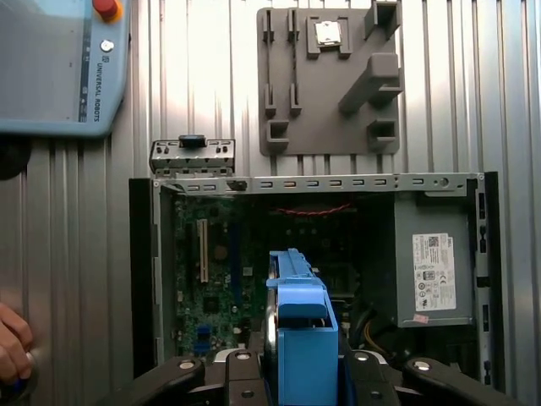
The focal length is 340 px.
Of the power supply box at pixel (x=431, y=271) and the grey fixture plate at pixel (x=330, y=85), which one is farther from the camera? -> The grey fixture plate.
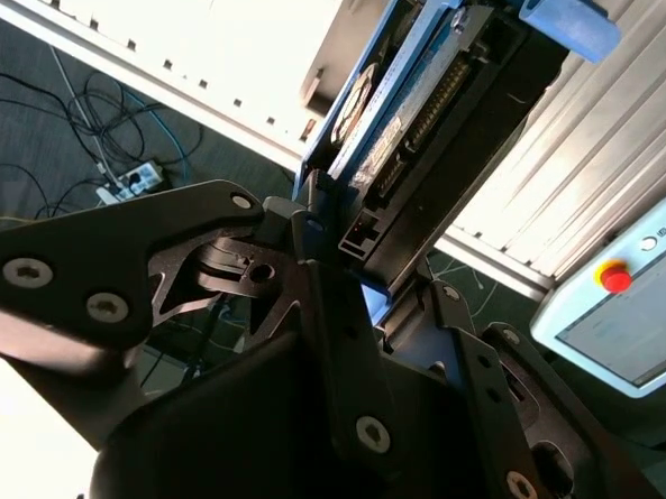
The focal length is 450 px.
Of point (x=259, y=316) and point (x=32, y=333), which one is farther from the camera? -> Point (x=259, y=316).
